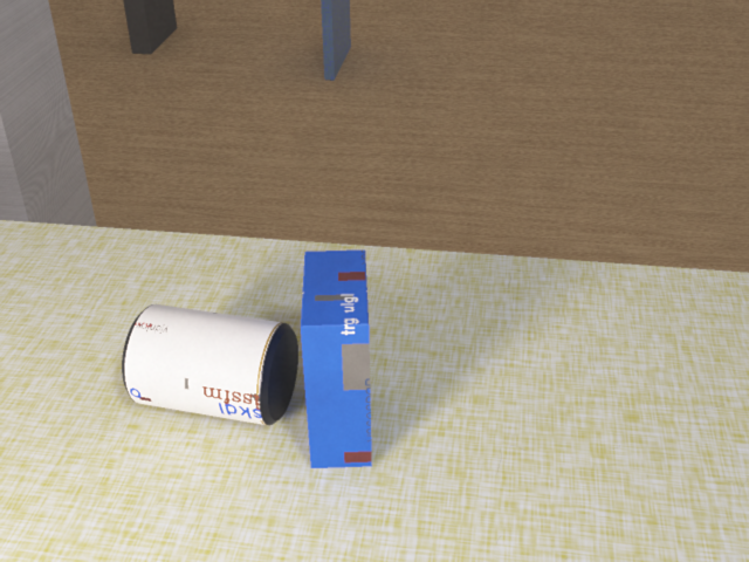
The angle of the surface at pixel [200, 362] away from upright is 41 deg.
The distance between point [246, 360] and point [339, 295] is 8.8 centimeters.
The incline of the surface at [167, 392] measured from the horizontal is 88 deg.
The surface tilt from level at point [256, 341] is 15 deg.
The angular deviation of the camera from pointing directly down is 56 deg.
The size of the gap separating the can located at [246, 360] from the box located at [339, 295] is 1.0 centimeters.
